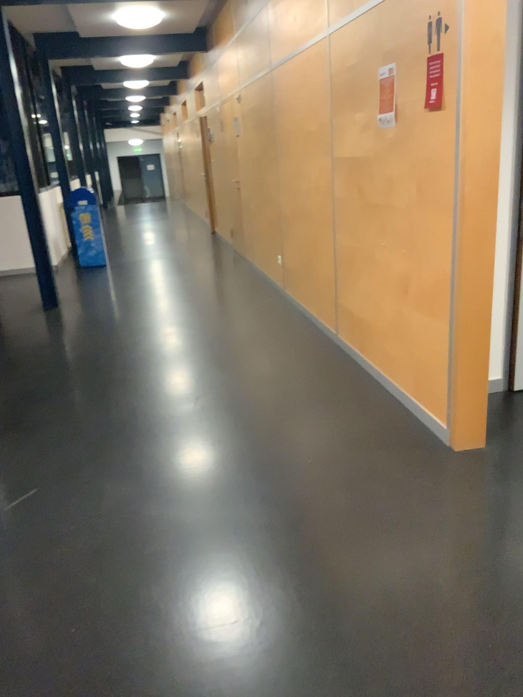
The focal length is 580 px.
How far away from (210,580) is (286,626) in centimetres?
34

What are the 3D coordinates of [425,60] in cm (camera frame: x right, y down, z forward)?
(70, -120, 248)

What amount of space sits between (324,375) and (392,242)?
1.06 meters

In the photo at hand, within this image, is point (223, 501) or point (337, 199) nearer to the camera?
point (223, 501)

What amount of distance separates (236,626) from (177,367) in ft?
8.03

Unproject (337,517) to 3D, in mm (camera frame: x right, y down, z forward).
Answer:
(307, 701, 2311)

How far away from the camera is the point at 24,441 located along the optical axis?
3.16 m

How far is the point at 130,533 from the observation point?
2.31m

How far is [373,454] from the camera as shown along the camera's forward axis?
2.76m

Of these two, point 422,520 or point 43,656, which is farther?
point 422,520

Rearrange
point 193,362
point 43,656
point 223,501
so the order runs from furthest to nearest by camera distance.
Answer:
point 193,362, point 223,501, point 43,656

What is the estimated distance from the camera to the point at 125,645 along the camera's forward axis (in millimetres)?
1776

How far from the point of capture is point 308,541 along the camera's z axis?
7.16 feet

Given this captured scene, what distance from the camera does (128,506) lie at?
2.49m

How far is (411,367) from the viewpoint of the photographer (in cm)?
306

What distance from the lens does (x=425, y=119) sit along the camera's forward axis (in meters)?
2.56

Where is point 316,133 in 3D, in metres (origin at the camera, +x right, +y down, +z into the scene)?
(0.39, -1.45, 4.07)

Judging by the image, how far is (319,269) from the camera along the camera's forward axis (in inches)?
173

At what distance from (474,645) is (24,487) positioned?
78.6 inches

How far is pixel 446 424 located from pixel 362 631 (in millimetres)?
1264

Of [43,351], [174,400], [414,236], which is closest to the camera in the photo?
[414,236]

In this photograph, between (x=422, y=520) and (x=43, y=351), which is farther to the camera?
(x=43, y=351)

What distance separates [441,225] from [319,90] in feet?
6.02
